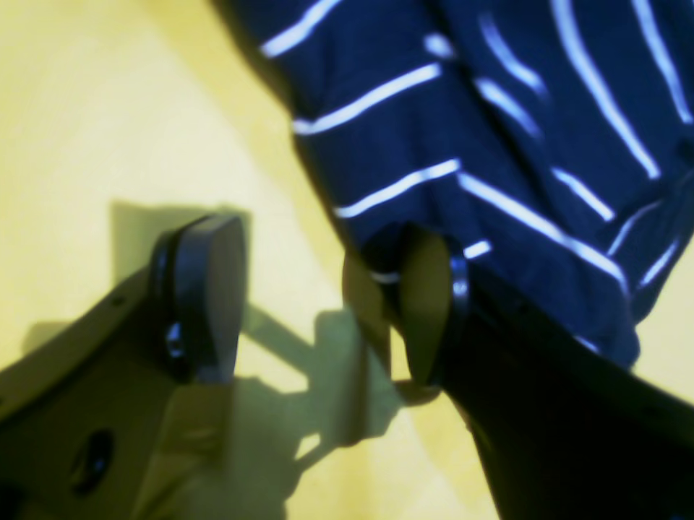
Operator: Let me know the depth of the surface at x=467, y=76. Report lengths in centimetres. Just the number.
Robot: 14.6
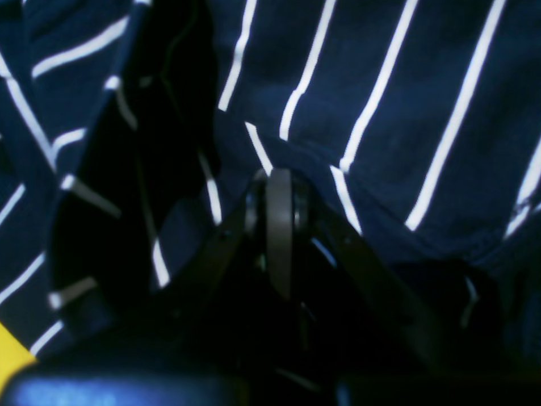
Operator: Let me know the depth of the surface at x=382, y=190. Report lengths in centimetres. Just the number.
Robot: 10.6
